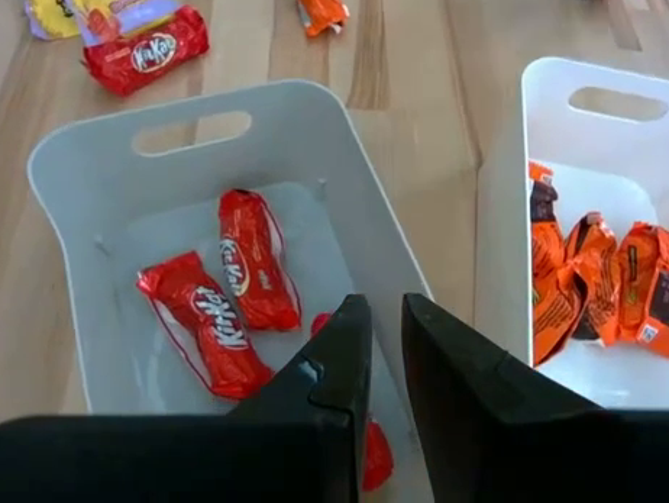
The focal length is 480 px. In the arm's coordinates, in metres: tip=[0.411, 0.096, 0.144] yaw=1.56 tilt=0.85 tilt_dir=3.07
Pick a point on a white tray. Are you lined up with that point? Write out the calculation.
White tray: at (120, 154)
Spot straight below the gripper: (351, 412)
Gap right in the picture ≈ -0.114 m
Gap up in the picture ≈ 0.104 m
Picture right, in the arm's axes = (cos(yaw), sin(yaw)) = (cos(1.56), sin(1.56)) = (0.011, 1.000)
Picture up, in the arm's axes = (-sin(yaw), cos(yaw)) = (-1.000, 0.011)
Move = gap right × picture right + gap up × picture up = -0.114 × (0.011, 1.000) + 0.104 × (-1.000, 0.011) = (-0.105, -0.113) m
Goal = tip + move = (0.411, 0.096) + (-0.105, -0.113) = (0.306, -0.017) m
Distance to move = √((-0.105)² + (-0.113)²) = 0.154 m
Lined up (within 0.02 m)? 0.154 ≥ 0.02, so no
